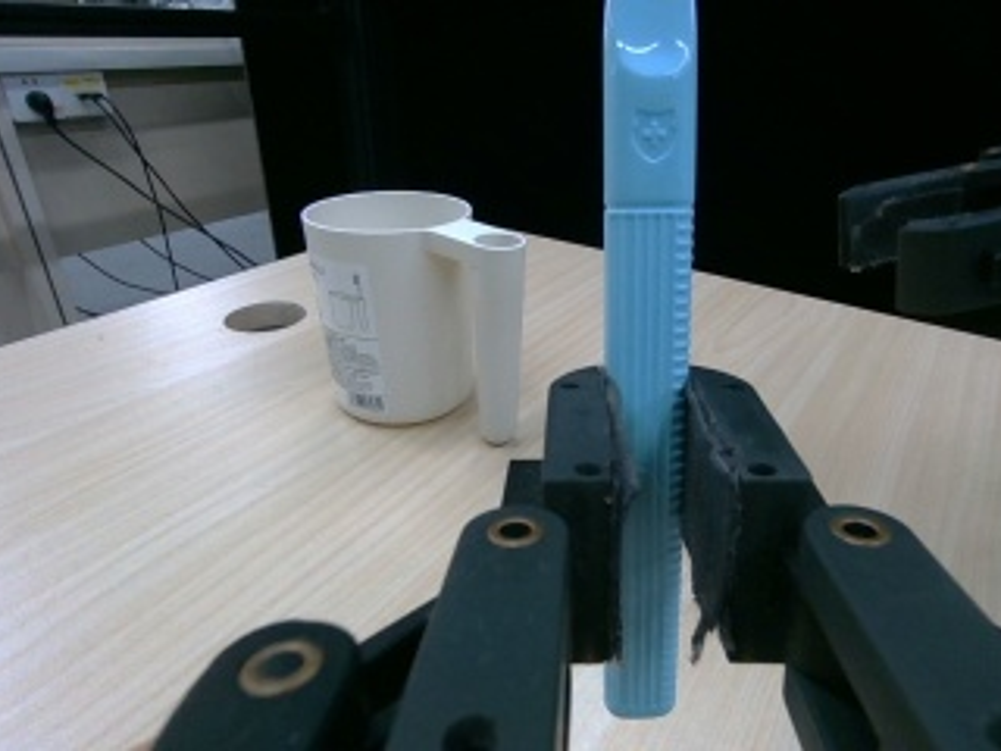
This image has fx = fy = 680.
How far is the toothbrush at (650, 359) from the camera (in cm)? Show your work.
Real size ≈ 1.1 cm
Opposite edges: (605, 359), (689, 359)
Size in pixels = 689 − 605 = 84 px
Distance from the camera = focal length × real size / size in pixels = 680 × 1.1 / 84 = 8.9 cm
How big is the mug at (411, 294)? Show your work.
Real size ≈ 11.6 cm
Opposite edges: (405, 423), (416, 191)
Size in pixels = √((416 − 405)² + (423 − 191)²) = 232 px
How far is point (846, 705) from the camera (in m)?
0.060
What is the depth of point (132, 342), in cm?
39.5
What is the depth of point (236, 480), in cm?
29.1
